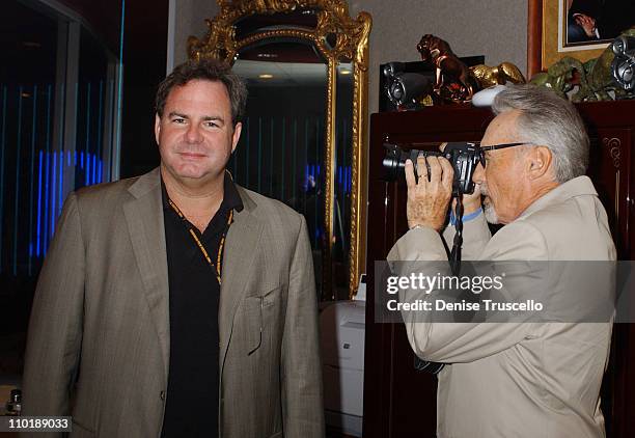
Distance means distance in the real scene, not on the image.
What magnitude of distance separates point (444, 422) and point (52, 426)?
0.84m

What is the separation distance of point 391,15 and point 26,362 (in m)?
2.34

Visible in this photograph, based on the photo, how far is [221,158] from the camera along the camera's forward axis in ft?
5.24

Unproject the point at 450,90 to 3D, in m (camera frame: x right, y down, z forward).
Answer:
(0.51, -0.49, 2.62)

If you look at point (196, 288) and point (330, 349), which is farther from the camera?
point (330, 349)

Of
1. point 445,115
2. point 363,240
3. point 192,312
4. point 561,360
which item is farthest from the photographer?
point 363,240

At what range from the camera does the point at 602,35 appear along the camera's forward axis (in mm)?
2688

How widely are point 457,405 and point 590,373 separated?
27 cm

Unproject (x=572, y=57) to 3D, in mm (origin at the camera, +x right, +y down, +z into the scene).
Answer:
(949, -601, 2537)

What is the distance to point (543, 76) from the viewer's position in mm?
2484

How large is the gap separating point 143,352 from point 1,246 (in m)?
2.17

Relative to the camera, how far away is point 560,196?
1.34 metres

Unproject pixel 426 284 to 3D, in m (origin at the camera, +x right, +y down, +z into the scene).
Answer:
(0.21, 0.13, 1.33)

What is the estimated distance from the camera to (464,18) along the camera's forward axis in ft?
9.88

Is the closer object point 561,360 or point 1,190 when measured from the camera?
point 561,360

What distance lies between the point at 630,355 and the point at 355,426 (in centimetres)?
123

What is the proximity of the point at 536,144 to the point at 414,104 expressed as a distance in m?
1.32

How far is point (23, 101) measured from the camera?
3348 millimetres

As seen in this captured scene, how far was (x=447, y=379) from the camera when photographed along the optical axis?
1455 millimetres

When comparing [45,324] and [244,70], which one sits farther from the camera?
[244,70]

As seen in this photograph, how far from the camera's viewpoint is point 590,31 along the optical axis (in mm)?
2715

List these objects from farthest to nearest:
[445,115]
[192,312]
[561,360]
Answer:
[445,115] → [192,312] → [561,360]

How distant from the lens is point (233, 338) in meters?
1.54
